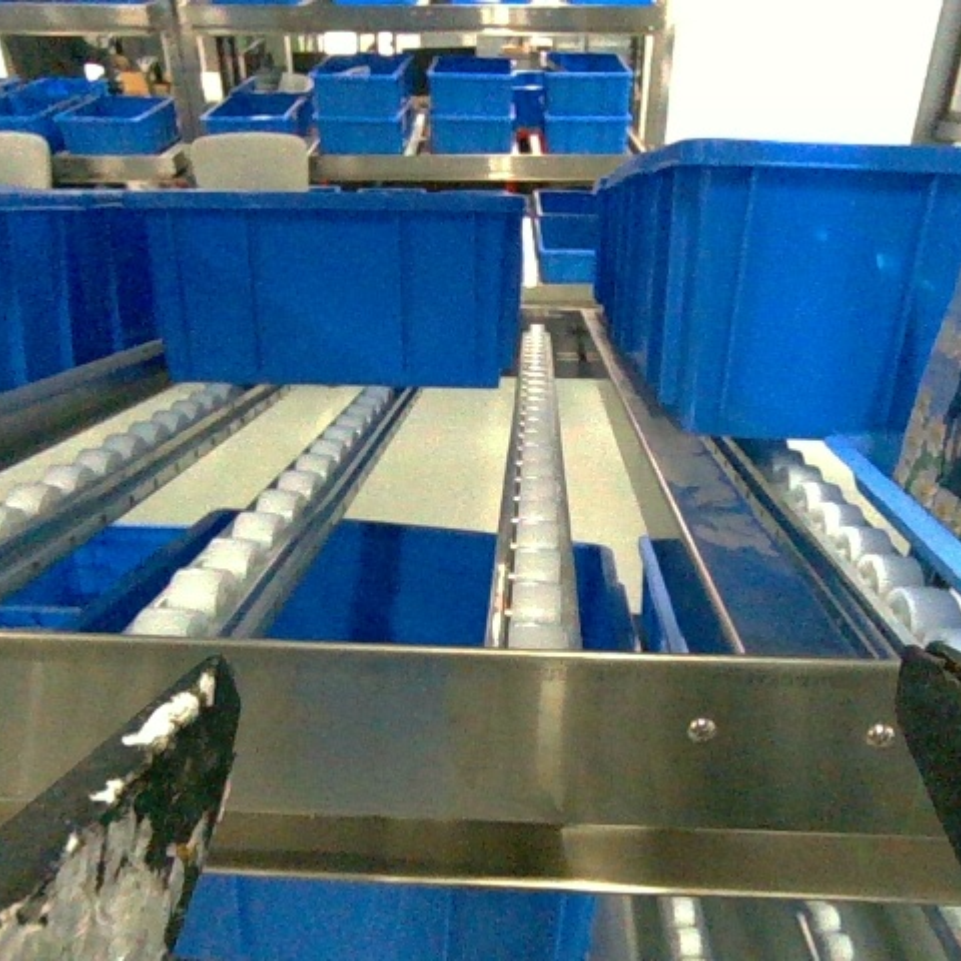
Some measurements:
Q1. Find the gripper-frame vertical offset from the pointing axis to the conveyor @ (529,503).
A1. The gripper should go 17.2 centimeters down.

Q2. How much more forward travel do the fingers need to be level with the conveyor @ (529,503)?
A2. The conveyor @ (529,503): 32.4 centimeters.

